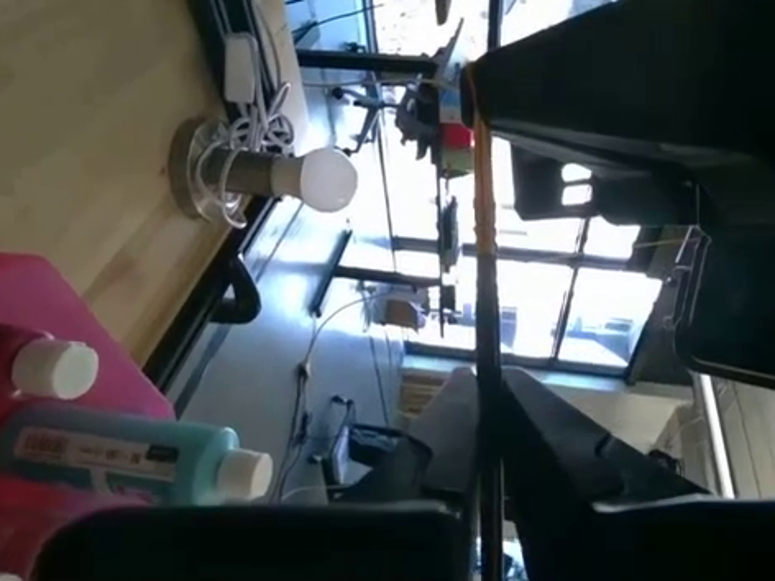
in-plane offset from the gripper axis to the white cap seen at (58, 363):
Left by 0.187 meters, down by 0.057 meters
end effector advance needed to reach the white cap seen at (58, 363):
0.116 meters
